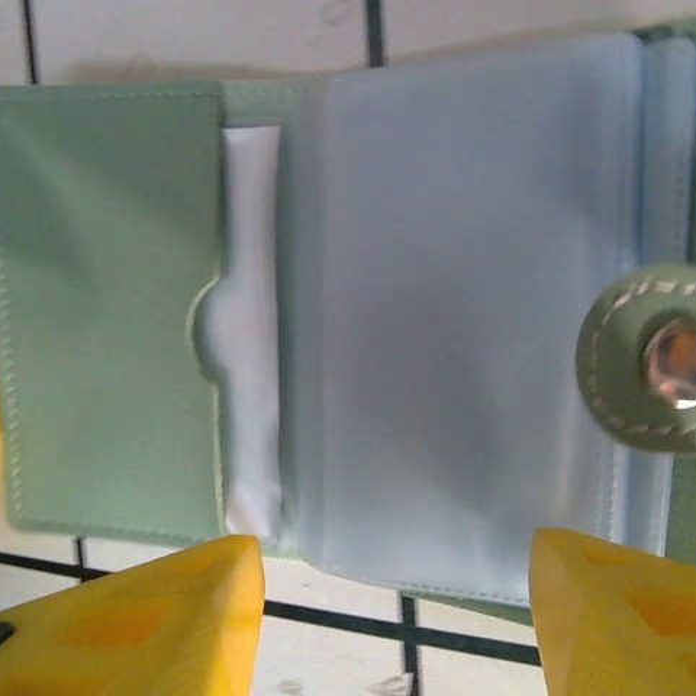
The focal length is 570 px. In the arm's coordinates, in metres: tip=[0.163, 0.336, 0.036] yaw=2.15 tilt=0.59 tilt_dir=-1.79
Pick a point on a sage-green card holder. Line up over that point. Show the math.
Sage-green card holder: pixel (106, 210)
Going straight down, the gripper lands at: (428, 532)
Gap right in the picture ≈ -0.069 m
Gap up in the picture ≈ 0.064 m
Picture right, in the arm's axes = (cos(yaw), sin(yaw)) = (cos(2.15), sin(2.15)) = (-0.547, 0.837)
Picture up, in the arm's axes = (-sin(yaw), cos(yaw)) = (-0.837, -0.547)
Move = gap right × picture right + gap up × picture up = -0.069 × (-0.547, 0.837) + 0.064 × (-0.837, -0.547) = (-0.016, -0.093) m
New position = tip + move = (0.163, 0.336) + (-0.016, -0.093) = (0.147, 0.243) m
Length of the move = √((-0.016)² + (-0.093)²) = 0.094 m
Lined up before the move (within 0.02 m)? 0.094 ≥ 0.02, so no
